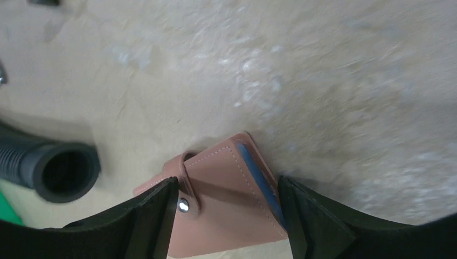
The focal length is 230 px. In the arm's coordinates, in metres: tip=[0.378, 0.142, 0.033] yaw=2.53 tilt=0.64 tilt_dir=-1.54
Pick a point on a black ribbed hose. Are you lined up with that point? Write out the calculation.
Black ribbed hose: at (53, 167)
Where the gripper would land if it went straight down: (229, 174)
Offset right in the picture ≈ -0.171 m
Offset up in the picture ≈ -0.024 m, after correcting for the viewing angle (in raw pixels, the point is above the landing spot)
Picture right, in the arm's axes = (cos(yaw), sin(yaw)) = (cos(2.53), sin(2.53)) = (-0.819, 0.574)
Picture up, in the arm's axes = (-sin(yaw), cos(yaw)) = (-0.574, -0.819)
Move = offset right · picture right + offset up · picture up = -0.171 · (-0.819, 0.574) + (-0.024) · (-0.574, -0.819) = (0.154, -0.078) m
Target = tip + move = (0.378, 0.142) + (0.154, -0.078) = (0.532, 0.064) m
Distance to move = √(0.154² + (-0.078)²) = 0.173 m
Lined up (within 0.02 m)? 0.173 ≥ 0.02, so no
